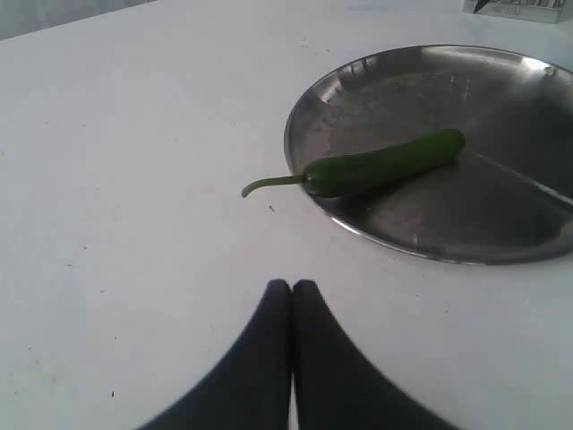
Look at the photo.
Could you work out how far sideways the hand must move to line up with the vegetable near [385, 163]? Reply in plain English.
Answer:
Something like 0.067 meters to the right.
Report the distance the vegetable near [385, 163] lies ahead of the fingertips along the gripper's heading. Reply in plain English.
Answer:
Something like 0.189 meters.
